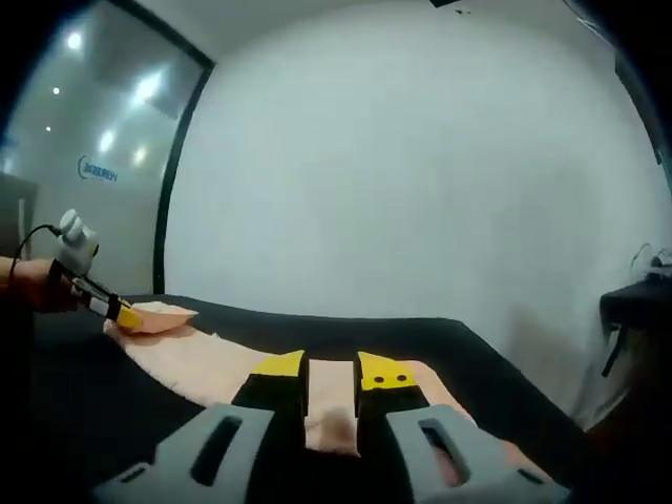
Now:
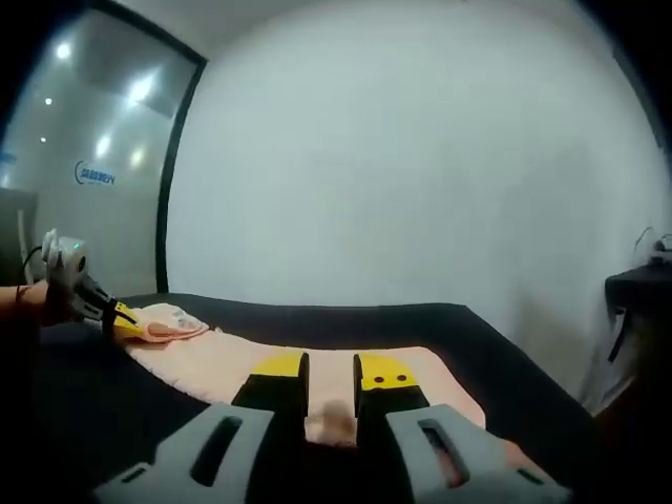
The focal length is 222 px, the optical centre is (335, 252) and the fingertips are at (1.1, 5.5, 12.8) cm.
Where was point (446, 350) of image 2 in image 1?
[440, 363]
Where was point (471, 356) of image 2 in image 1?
[465, 371]
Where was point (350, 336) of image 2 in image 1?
[347, 347]
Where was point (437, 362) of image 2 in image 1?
[431, 375]
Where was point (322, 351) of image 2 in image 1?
[319, 360]
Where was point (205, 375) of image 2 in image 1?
[203, 380]
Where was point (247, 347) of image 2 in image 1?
[242, 351]
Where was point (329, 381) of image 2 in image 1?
[327, 390]
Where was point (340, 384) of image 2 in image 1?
[338, 393]
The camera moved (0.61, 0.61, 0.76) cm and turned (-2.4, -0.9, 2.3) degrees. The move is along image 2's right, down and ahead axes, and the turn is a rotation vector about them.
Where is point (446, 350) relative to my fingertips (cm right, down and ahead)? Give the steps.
Same point in image 1: (440, 363)
Lens distortion: too large to triangulate
Depth ≈ 25.0 cm
Right of the camera ≈ 15.0 cm
Down from the camera ≈ 13.2 cm
From the fingertips = (right, down, depth) − fingertips = (15.0, 13.2, 25.0) − (1.1, 5.5, 12.8) = (13.9, 7.7, 12.2) cm
Would closing now pinch that exact spot? no
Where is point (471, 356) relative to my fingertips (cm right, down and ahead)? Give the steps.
Same point in image 1: (465, 371)
Lens distortion: too large to triangulate
Depth ≈ 21.5 cm
Right of the camera ≈ 17.0 cm
Down from the camera ≈ 13.0 cm
From the fingertips = (right, down, depth) − fingertips = (17.0, 13.0, 21.5) − (1.1, 5.5, 12.8) = (15.9, 7.5, 8.7) cm
Would closing now pinch that exact spot? no
